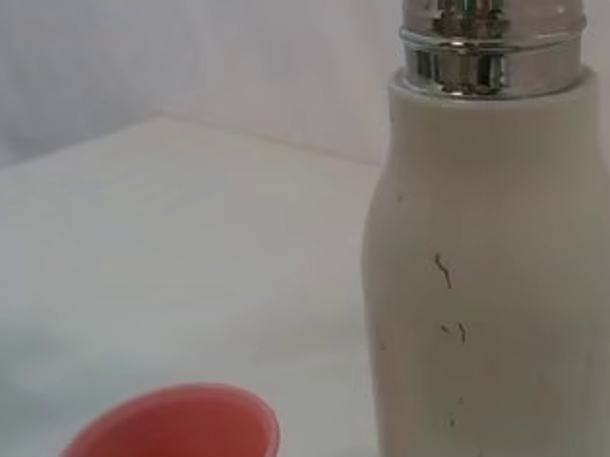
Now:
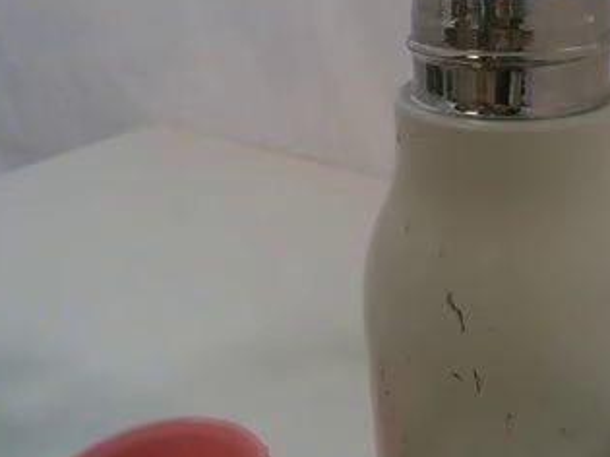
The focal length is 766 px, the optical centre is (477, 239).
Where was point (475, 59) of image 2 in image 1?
[459, 45]
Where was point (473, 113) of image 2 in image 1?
[458, 93]
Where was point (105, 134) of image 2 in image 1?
[111, 126]
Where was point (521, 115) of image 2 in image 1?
[500, 94]
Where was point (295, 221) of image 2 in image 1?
[297, 209]
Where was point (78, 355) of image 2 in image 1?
[90, 335]
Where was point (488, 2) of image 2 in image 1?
out of view
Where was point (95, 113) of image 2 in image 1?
[102, 106]
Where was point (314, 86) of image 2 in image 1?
[316, 78]
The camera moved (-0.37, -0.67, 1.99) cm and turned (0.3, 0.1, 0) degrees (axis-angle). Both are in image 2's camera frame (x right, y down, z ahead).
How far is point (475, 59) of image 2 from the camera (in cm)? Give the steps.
Match in image 1: (459, 45)
Lens distortion: small
Without the rotation = (459, 45) rotated by (-0.3, -0.1, 0) degrees = (458, 49)
Parallax in x = 458 - 475 = -17 px
Pixels from centre = 458 - 477 = -19 px
Depth = (focal length * move right - pixels from centre * move ahead) / parallax = (766 * (-0.37) - (-19) * 1.99) / (-17) = (-283.42 - (-37.81)) / (-17) = -245.61 / (-17) = 14.4 cm
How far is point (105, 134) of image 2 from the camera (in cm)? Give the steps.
Match in image 1: (111, 126)
Lens distortion: small
Without the rotation = (111, 126) rotated by (-0.3, -0.1, 0) degrees = (110, 130)
Parallax in x = 110 - 105 = 5 px, too small to triangulate
Estimated depth ~ 83.0 cm
